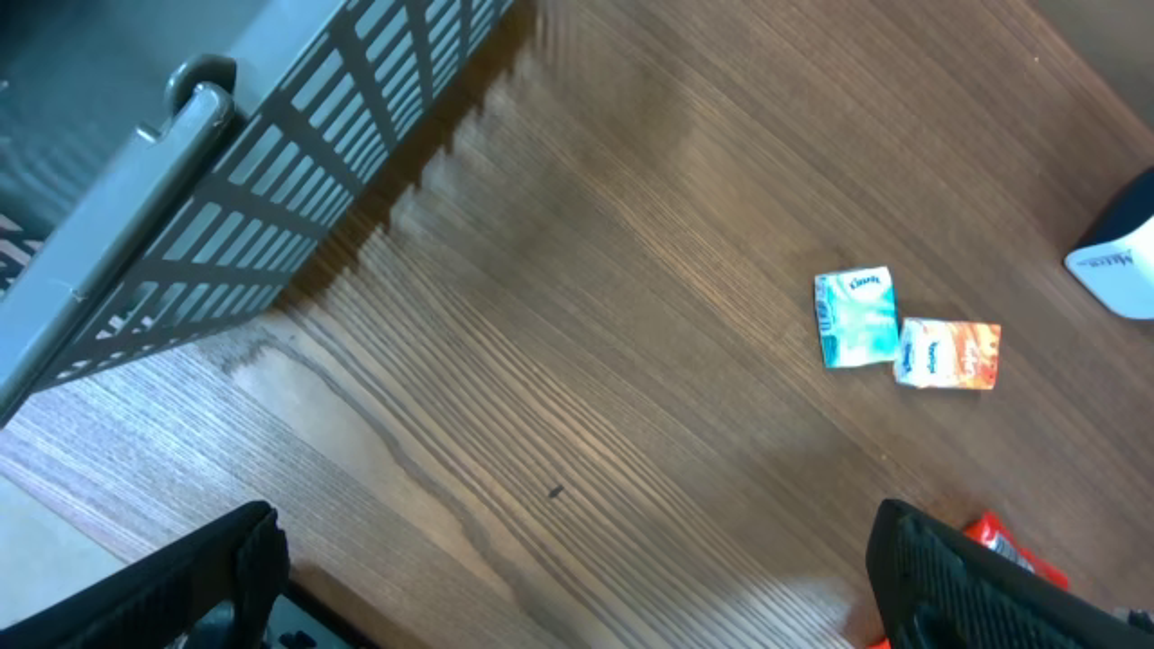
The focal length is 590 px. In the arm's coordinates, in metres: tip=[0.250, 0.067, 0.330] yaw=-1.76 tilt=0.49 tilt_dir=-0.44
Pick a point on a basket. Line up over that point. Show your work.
Basket: pixel (271, 199)
Going straight down, the gripper lands at: (517, 378)
Offset right in the image ≈ -0.112 m
Offset up in the image ≈ 0.090 m
Image right, in the arm's axes = (cos(yaw), sin(yaw)) = (cos(-1.76), sin(-1.76)) = (-0.188, -0.982)
Image up, in the arm's axes = (-sin(yaw), cos(yaw)) = (0.982, -0.188)
Move = offset right · image right + offset up · image up = -0.112 · (-0.188, -0.982) + 0.090 · (0.982, -0.188) = (0.109, 0.093) m
New position = tip + move = (0.250, 0.067) + (0.109, 0.093) = (0.359, 0.160) m
Length of the move = √(0.109² + 0.093²) = 0.143 m
Already lined up (within 0.02 m)? 0.143 ≥ 0.02, so no
